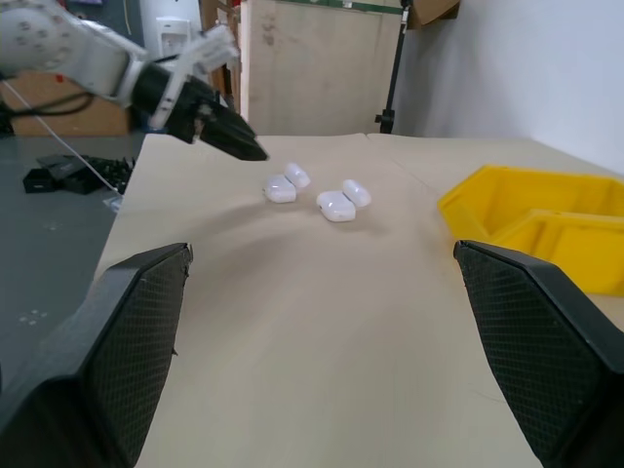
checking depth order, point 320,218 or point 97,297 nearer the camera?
Closer: point 97,297
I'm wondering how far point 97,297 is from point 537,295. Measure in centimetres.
Just about 7.9 centimeters.
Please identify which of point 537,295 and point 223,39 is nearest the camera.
Should be point 537,295.
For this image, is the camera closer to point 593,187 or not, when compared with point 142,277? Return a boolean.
False
